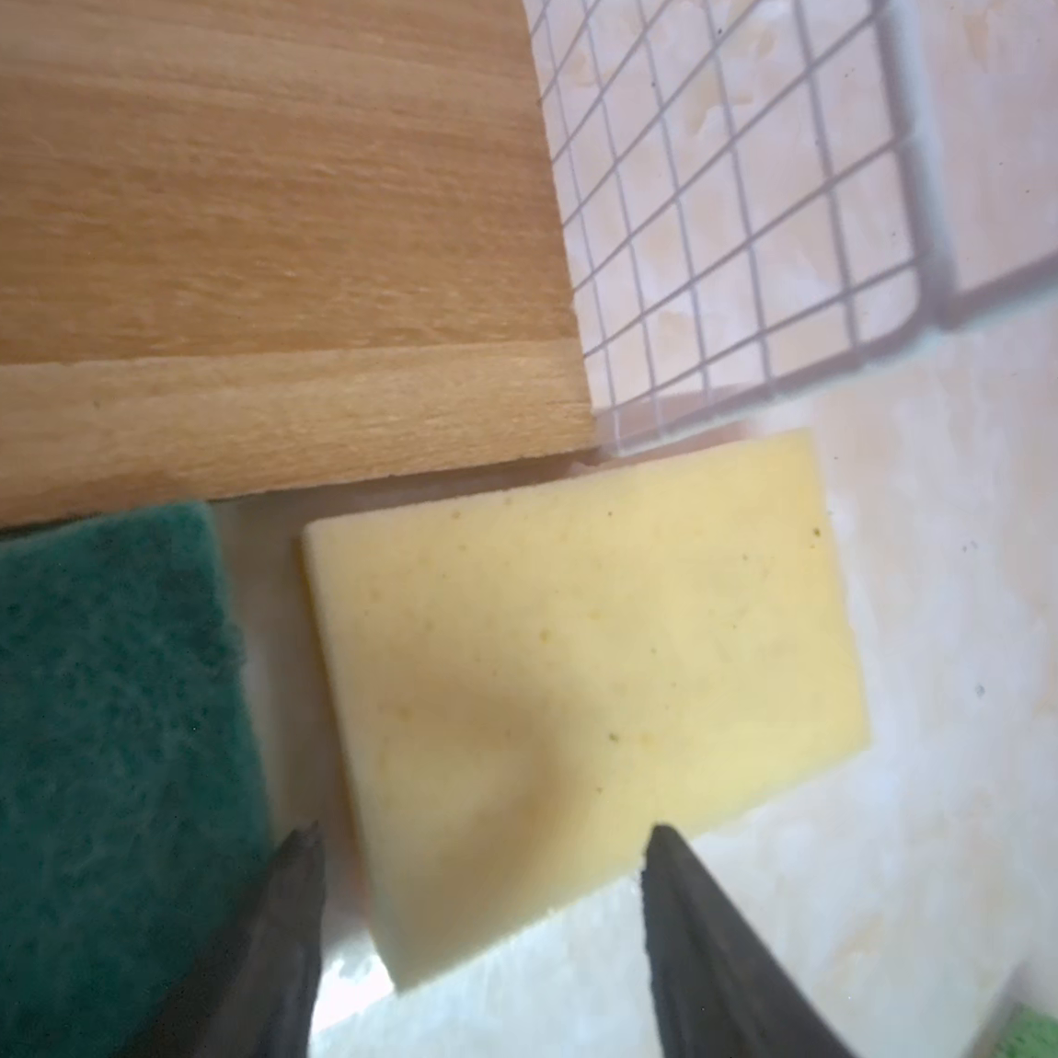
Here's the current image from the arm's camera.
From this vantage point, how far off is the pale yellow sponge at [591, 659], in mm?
About 113mm.

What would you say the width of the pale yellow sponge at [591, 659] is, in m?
About 0.068m.

